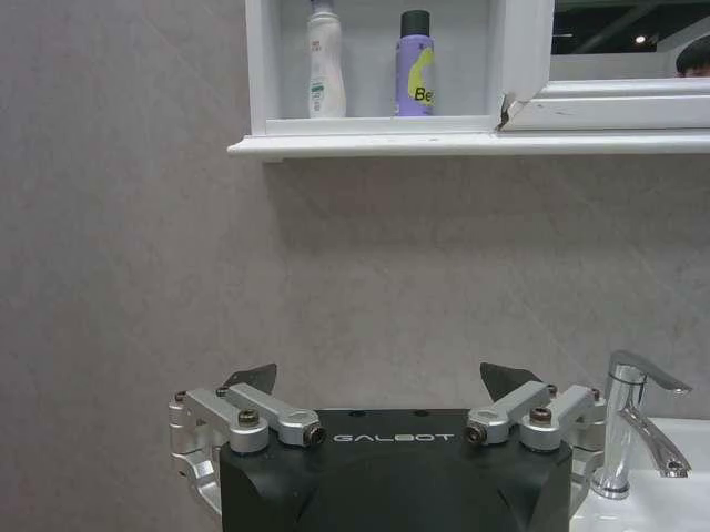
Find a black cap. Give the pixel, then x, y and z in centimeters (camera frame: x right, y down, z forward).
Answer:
(415, 23), at (6.6, -28.3, 49.6)

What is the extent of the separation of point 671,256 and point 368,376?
45.0cm

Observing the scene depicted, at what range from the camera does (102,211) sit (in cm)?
64.6

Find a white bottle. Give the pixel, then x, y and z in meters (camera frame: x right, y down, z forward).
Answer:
[323, 60], at (-0.040, -0.248, 0.510)

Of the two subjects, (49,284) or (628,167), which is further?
(49,284)

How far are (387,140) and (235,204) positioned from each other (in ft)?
0.852

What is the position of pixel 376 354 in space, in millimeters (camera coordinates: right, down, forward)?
(28, 123, 650)

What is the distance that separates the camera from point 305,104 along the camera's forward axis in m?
0.585

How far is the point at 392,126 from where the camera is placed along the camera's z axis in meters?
0.488

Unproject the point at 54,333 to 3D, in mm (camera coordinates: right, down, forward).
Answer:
(-484, 99, 692)

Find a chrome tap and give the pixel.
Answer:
[632, 427]

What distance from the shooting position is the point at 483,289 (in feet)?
2.020

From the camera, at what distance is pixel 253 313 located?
2.150ft

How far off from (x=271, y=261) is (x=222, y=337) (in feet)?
0.477

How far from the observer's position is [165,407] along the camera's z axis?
0.702 m

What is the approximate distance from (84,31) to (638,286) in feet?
2.758

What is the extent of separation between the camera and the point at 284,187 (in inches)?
24.18

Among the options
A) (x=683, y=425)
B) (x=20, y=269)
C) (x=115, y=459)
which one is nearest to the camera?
(x=683, y=425)

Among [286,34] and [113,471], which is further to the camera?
[113,471]

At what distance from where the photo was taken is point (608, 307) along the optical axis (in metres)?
0.604
